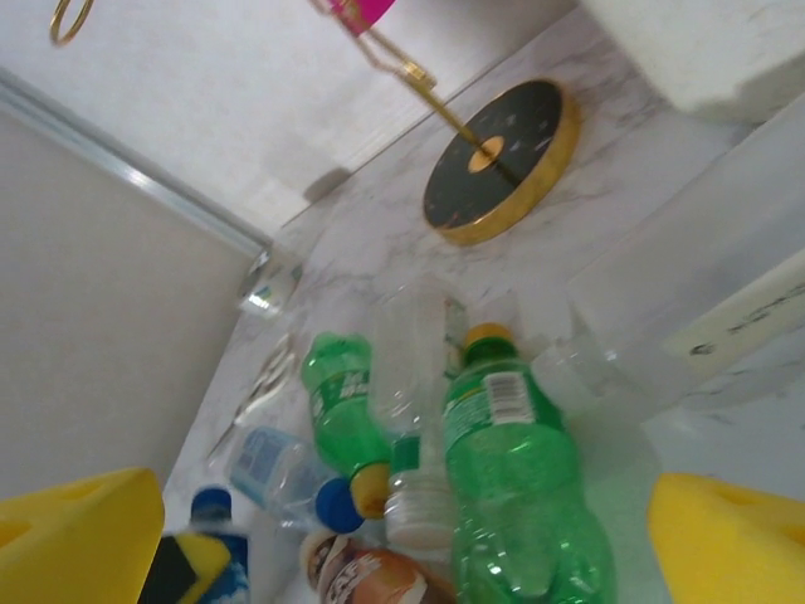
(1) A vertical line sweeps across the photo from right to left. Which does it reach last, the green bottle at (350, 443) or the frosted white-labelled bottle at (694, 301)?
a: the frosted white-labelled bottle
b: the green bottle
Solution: b
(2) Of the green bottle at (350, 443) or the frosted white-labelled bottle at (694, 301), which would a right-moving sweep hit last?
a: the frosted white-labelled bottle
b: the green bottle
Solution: a
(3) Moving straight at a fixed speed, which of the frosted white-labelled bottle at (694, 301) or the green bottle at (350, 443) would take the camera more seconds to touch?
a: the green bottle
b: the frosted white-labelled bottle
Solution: a
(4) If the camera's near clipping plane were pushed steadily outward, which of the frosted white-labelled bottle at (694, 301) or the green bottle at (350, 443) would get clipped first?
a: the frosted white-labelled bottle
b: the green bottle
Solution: a
